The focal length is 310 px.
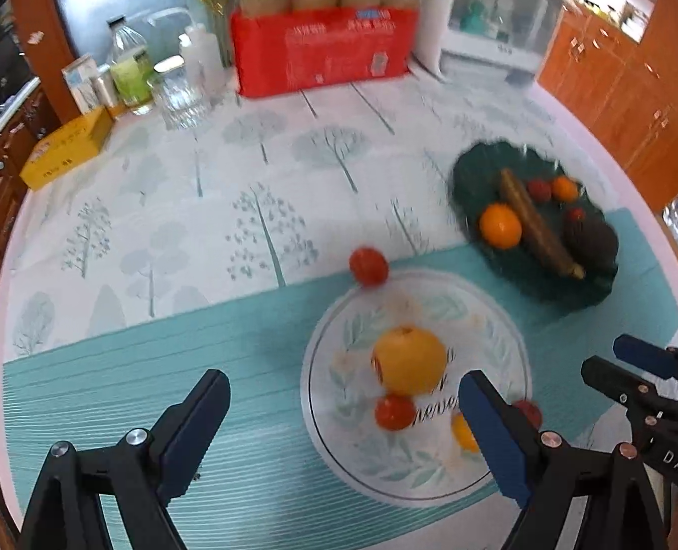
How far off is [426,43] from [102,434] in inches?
27.78

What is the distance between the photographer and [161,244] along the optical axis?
28.1 cm

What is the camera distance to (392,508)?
0.182 metres

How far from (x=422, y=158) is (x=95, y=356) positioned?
1.387 ft

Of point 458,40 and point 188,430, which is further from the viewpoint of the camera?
point 458,40

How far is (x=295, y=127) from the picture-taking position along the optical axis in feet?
1.211

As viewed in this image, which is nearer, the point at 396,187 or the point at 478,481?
the point at 478,481

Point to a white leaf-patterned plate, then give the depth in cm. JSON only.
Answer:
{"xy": [503, 351], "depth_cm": 24.2}

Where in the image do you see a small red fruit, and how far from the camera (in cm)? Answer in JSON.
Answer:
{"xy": [367, 266], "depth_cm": 24.6}

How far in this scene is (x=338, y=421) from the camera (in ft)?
0.702

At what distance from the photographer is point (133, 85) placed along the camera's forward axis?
354mm

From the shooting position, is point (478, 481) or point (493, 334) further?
point (493, 334)

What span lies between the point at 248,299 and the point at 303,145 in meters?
0.206

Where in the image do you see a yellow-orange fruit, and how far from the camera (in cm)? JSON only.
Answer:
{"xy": [410, 361], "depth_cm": 19.4}

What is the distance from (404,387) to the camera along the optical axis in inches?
7.65

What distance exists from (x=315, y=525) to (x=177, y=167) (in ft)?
1.330

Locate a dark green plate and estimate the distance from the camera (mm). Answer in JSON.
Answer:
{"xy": [483, 186], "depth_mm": 318}

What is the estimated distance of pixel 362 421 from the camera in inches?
8.44

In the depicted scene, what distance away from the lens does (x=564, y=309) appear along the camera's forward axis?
10.36 inches

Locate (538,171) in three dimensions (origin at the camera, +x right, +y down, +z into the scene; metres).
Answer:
(0.270, -0.145, 0.339)

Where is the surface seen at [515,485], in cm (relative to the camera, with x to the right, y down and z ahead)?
(4.7, 5.5, 5.8)
